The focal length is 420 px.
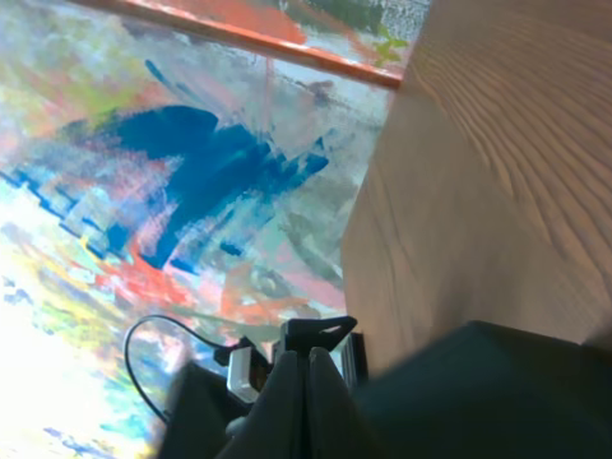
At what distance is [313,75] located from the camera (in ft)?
2.782

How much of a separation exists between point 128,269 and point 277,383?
1.208 meters

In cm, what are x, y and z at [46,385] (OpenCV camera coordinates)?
(-96.5, 58.1, 152.1)

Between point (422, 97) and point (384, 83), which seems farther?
point (384, 83)

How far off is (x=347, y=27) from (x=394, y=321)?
55.8cm

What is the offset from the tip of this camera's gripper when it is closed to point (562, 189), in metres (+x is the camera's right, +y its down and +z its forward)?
(0.204, -0.066, 0.232)

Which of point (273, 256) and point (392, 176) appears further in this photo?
point (273, 256)

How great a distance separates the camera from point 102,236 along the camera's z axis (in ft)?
3.628

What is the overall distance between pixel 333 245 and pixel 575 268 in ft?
2.694

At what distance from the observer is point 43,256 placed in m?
1.151

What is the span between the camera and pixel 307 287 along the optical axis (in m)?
1.203

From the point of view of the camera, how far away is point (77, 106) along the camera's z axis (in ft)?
2.943

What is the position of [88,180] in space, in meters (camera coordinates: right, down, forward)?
(-0.533, -0.120, 1.006)

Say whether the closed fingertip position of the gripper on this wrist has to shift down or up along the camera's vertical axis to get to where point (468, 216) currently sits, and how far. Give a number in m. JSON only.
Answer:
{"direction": "up", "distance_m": 0.049}

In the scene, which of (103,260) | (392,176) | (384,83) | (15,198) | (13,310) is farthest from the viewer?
(13,310)

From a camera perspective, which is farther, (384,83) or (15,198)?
(15,198)

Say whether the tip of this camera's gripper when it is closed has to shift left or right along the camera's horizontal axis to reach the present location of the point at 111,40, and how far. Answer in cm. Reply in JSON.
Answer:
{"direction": "left", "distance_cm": 38.7}

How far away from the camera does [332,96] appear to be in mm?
872

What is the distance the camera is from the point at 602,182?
0.291m

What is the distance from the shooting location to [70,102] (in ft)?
2.925

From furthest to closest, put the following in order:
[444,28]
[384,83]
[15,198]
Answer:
[15,198] → [384,83] → [444,28]

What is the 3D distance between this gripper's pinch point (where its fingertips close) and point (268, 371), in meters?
0.354

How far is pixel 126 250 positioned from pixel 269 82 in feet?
2.025

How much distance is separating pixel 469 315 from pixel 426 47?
1.636 ft

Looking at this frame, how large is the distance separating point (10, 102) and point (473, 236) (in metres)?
0.986

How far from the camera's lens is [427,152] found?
615 mm

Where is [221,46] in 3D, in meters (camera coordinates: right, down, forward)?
(-0.169, -0.364, 0.818)
